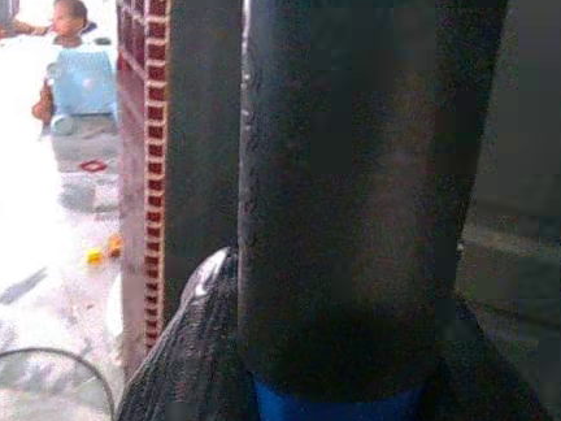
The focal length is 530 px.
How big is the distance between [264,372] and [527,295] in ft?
1.763

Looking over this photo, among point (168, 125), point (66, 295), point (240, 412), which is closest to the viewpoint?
point (240, 412)

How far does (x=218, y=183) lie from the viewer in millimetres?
538

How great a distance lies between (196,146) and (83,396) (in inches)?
27.88

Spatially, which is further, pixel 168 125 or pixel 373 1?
pixel 168 125

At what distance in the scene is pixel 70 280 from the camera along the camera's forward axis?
4.201 ft

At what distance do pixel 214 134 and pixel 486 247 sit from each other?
0.939 ft

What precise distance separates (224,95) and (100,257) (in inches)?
39.18

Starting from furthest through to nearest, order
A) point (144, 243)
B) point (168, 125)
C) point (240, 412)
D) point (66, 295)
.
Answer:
point (66, 295)
point (144, 243)
point (168, 125)
point (240, 412)

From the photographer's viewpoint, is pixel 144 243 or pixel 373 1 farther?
pixel 144 243

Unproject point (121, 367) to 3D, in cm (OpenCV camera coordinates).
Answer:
(-32.7, 32.2, 106.1)

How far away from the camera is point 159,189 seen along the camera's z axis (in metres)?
0.527

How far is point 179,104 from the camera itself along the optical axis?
0.476 metres

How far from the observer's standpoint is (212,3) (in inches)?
17.29

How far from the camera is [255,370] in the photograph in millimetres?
61

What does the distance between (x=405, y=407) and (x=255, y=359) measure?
1.9cm

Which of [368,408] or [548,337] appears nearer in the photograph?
[368,408]

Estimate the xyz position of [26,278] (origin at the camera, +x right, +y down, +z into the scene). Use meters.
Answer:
(-0.621, 0.167, 1.266)

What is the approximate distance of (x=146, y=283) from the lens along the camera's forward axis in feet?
1.916

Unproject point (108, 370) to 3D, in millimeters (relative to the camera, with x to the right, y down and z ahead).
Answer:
(-351, 328, 1054)

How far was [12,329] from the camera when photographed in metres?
1.119

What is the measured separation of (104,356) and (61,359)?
0.085 m

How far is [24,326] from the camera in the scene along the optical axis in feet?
3.712
